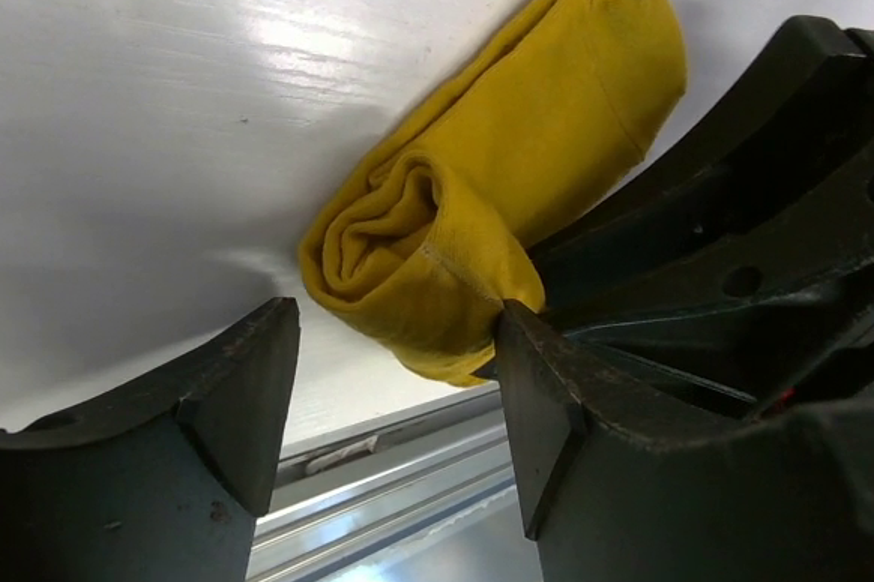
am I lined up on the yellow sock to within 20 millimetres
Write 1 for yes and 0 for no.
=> 0
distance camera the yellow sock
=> 152 millimetres.
